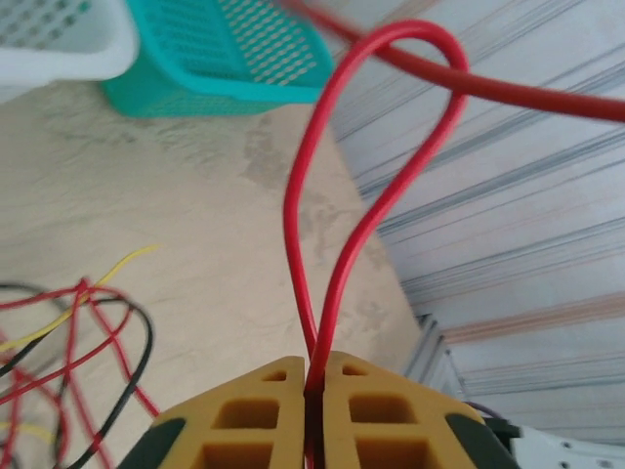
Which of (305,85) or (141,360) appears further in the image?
(305,85)

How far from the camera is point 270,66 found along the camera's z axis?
1.508ft

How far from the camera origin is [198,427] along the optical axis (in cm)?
6.2

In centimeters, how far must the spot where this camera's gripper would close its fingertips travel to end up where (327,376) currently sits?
1.7

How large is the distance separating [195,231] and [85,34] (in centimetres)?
17.1

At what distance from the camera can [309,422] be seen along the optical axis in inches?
2.85

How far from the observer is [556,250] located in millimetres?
566

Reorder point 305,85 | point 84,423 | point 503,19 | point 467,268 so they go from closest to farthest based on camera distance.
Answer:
point 84,423 → point 305,85 → point 503,19 → point 467,268

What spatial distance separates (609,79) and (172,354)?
605 millimetres

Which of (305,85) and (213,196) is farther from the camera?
(305,85)

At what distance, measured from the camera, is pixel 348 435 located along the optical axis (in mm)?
58

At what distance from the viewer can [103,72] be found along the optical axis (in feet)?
0.658

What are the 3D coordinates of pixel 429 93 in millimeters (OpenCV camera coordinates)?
(190, -219, 598)

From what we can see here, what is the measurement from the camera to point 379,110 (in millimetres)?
643

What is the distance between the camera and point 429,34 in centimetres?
6.9

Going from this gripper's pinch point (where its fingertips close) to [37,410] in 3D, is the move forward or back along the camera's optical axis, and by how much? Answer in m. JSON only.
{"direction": "forward", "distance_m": 0.121}

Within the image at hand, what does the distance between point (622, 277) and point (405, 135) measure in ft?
1.231

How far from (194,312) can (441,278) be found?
1.567 feet

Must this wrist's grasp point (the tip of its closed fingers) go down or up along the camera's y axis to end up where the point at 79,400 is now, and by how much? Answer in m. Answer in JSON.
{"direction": "down", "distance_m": 0.069}

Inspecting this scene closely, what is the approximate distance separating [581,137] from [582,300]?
0.788 feet

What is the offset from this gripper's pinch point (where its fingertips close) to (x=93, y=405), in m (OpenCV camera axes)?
(-0.136, 0.075, 0.143)

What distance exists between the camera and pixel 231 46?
1.536 feet

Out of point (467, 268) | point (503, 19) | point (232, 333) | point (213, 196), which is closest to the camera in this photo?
point (232, 333)

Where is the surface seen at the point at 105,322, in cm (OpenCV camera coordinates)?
(-13.7, 6.1, 25.6)

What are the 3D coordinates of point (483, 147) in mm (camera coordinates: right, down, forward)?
(268, -130, 579)

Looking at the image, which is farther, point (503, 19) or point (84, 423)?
point (503, 19)

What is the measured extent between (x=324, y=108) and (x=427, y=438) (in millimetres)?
58
